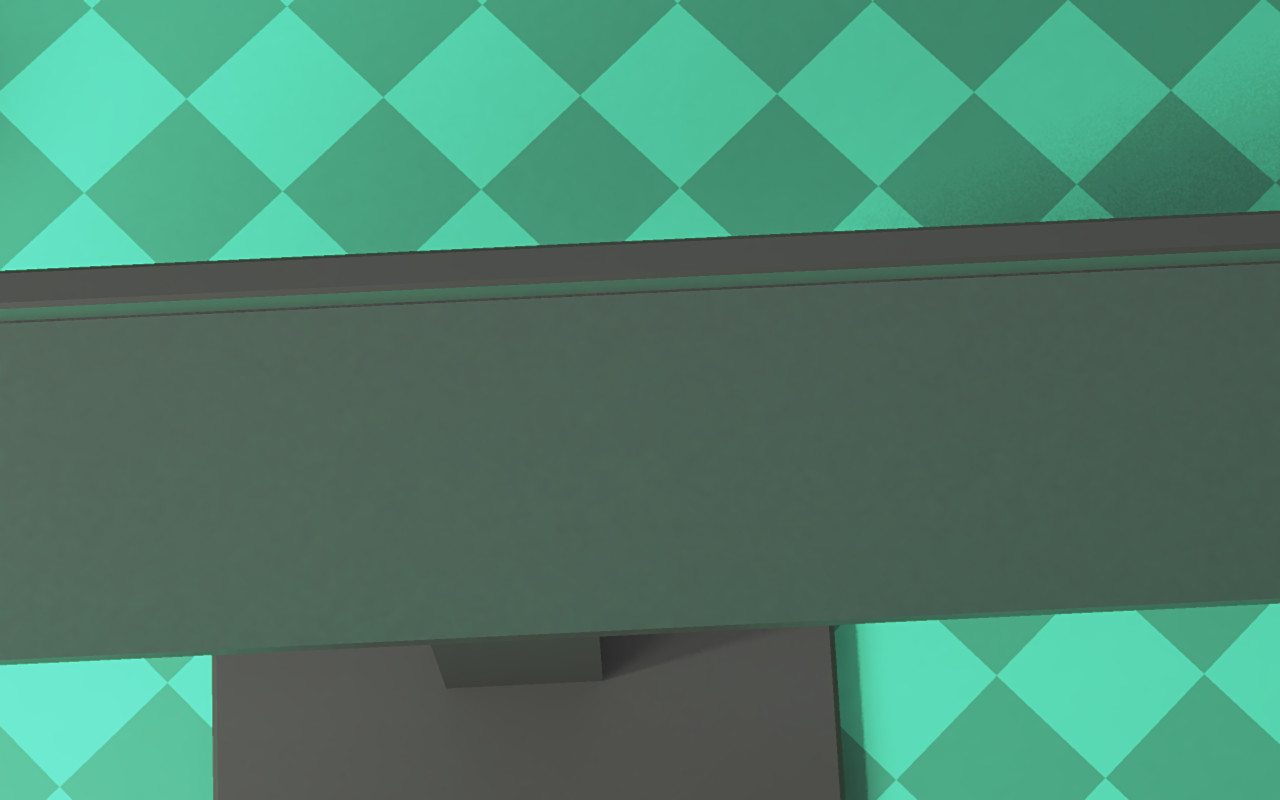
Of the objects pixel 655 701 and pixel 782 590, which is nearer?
pixel 782 590

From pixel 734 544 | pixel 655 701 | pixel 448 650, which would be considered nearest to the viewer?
pixel 734 544

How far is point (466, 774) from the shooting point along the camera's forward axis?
3.553 feet

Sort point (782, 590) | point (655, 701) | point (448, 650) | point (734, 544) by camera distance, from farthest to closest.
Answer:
point (655, 701) → point (448, 650) → point (782, 590) → point (734, 544)

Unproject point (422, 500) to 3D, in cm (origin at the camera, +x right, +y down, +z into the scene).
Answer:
(-5.4, 2.5, 77.9)

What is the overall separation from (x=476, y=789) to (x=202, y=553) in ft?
0.92

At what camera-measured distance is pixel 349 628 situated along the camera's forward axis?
0.93 m

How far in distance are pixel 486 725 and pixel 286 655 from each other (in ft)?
0.25

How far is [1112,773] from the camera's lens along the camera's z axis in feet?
3.58

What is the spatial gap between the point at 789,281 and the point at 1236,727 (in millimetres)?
530

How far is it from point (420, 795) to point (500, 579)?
228 millimetres

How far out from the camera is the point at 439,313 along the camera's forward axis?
626 millimetres

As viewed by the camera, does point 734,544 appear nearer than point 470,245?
Yes

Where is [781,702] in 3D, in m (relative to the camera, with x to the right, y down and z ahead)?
(0.050, 0.106, 1.089)

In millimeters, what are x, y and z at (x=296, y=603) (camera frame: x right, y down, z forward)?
(-98, 58, 892)

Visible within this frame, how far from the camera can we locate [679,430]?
725 millimetres

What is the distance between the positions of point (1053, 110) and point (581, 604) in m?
0.34

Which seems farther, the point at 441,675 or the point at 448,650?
the point at 441,675

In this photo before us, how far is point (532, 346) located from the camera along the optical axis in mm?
652

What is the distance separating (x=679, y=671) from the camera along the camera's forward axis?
1.09 meters

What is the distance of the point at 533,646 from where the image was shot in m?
1.02

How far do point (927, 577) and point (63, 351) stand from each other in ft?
1.10

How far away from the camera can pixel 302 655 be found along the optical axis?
1.09 m
